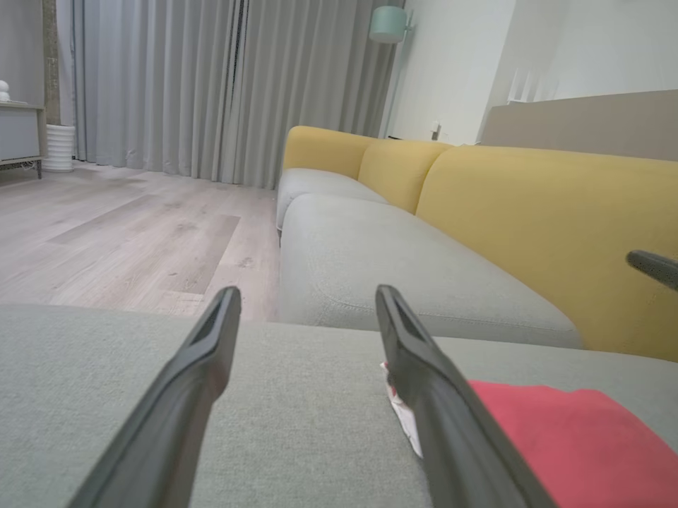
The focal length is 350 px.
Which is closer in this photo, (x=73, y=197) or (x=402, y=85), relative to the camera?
(x=73, y=197)

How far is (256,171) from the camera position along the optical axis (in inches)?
139.25

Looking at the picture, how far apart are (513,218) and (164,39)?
345.6 cm

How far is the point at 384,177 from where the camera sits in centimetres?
216.4

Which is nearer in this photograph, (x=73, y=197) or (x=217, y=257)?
(x=217, y=257)

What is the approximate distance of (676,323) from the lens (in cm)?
64.8

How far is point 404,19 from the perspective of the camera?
113.88 inches

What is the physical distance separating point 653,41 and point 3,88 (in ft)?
11.165

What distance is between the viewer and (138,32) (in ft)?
9.791

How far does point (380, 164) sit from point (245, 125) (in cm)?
177.8

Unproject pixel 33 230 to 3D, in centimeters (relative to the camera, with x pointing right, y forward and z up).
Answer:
(-135.9, 138.9, 11.0)

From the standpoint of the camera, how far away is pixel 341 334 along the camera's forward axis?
0.423 metres

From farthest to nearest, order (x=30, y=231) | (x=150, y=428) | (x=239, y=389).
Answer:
(x=30, y=231) → (x=239, y=389) → (x=150, y=428)

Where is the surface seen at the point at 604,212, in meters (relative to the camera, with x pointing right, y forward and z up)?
(0.552, 0.762, 0.087)

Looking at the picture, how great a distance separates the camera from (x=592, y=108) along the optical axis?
1219mm

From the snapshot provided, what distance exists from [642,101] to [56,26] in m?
3.487

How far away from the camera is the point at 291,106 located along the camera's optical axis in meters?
3.418

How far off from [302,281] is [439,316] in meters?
0.267

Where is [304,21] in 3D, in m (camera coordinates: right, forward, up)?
(-0.320, 3.223, 2.159)

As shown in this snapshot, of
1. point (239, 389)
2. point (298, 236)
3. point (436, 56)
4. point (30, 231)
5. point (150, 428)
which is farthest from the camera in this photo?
point (436, 56)

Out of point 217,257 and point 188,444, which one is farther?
point 217,257

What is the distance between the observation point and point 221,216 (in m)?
2.205

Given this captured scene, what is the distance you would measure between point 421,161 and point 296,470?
1.660 metres
